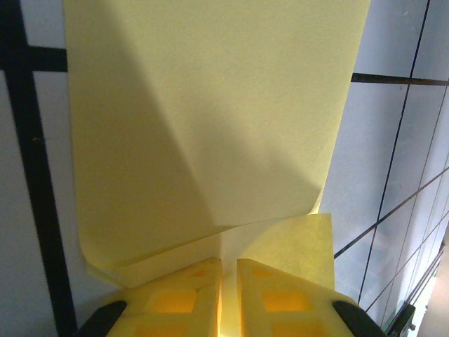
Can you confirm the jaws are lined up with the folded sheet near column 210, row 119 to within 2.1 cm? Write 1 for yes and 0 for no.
0

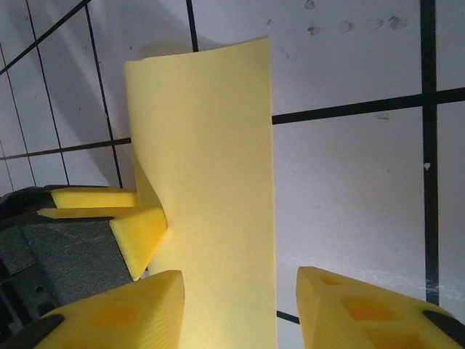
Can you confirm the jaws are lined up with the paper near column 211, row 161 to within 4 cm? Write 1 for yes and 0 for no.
1

